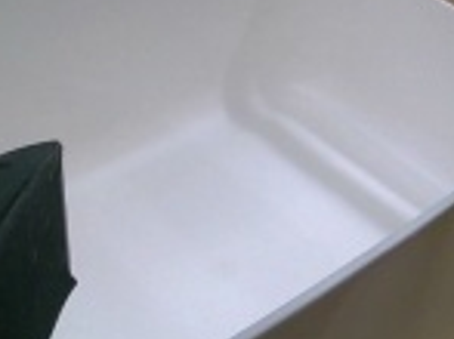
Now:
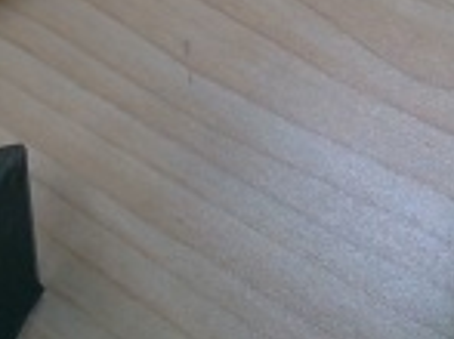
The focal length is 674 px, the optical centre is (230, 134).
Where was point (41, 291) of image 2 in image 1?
on the gripper
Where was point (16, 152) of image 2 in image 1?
on the gripper
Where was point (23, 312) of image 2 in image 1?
on the gripper
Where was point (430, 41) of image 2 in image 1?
out of view
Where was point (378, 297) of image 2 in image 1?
out of view
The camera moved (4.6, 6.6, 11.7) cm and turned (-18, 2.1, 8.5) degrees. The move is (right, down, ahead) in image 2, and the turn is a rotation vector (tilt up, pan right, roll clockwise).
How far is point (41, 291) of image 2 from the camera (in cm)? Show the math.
In image 1: it moves with the camera, so can't triangulate
Depth ≈ 10.3 cm
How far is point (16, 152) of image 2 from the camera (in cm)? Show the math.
In image 1: it moves with the camera, so can't triangulate
Depth ≈ 8.6 cm
